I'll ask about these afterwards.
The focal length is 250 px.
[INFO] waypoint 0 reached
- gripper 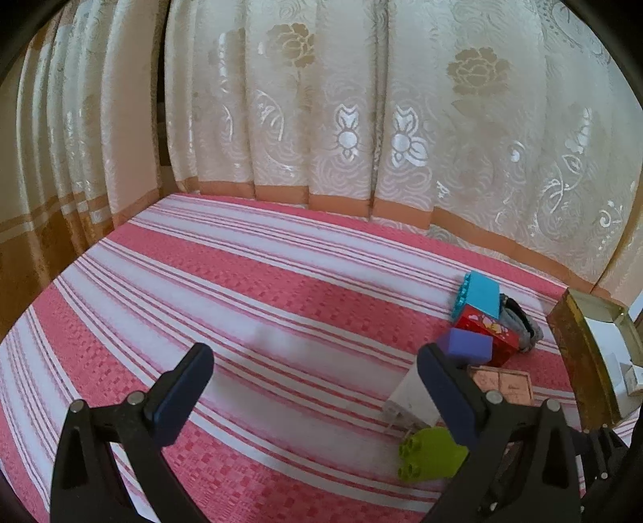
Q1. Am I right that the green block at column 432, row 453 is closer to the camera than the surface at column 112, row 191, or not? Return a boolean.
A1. True

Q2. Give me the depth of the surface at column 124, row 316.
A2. Around 18.6 centimetres

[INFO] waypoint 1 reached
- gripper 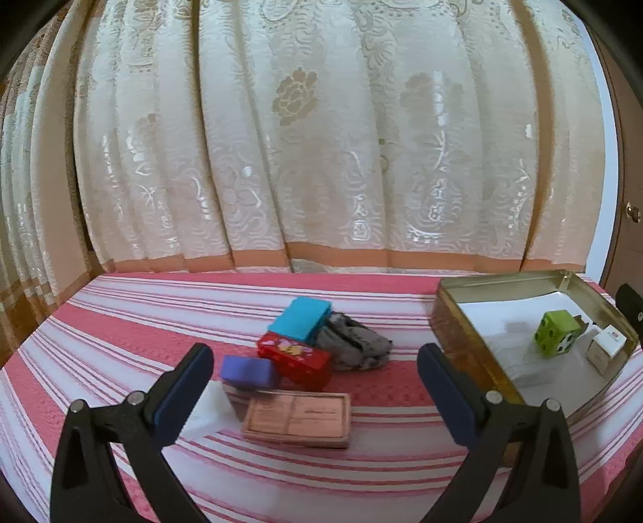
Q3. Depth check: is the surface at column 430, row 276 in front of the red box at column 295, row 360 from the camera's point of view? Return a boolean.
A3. False

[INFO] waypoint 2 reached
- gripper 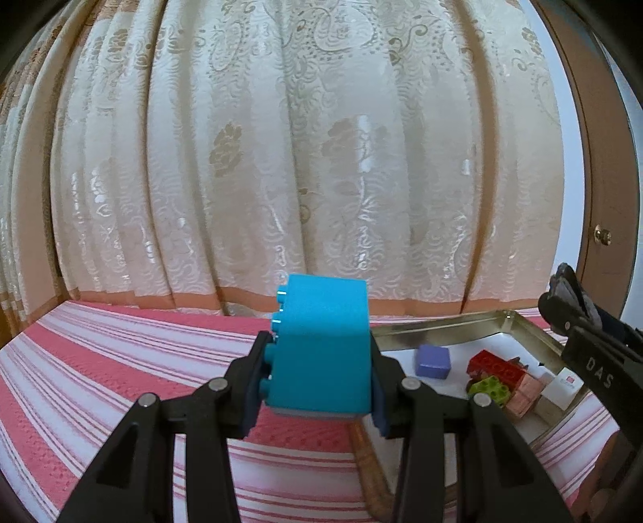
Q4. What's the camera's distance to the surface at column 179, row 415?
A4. Around 6.2 centimetres

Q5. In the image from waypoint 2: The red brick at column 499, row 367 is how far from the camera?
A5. Around 18.8 centimetres

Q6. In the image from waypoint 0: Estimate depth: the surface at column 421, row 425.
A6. Around 12.0 centimetres

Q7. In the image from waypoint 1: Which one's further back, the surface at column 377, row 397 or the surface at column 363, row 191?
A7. The surface at column 363, row 191

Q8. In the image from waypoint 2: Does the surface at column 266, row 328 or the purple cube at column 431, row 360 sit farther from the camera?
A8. The surface at column 266, row 328

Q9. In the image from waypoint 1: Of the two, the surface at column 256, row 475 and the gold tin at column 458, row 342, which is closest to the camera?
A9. The surface at column 256, row 475

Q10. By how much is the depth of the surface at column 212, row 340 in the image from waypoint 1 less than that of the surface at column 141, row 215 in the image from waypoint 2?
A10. 6.7 centimetres

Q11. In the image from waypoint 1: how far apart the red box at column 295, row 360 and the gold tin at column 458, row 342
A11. Around 14.3 centimetres

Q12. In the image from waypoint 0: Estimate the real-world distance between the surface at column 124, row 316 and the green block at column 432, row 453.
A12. Around 27.3 centimetres

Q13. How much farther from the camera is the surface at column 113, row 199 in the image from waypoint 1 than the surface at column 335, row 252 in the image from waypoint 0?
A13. 4.9 centimetres

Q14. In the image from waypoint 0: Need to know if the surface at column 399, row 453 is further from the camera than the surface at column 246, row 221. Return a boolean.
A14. False

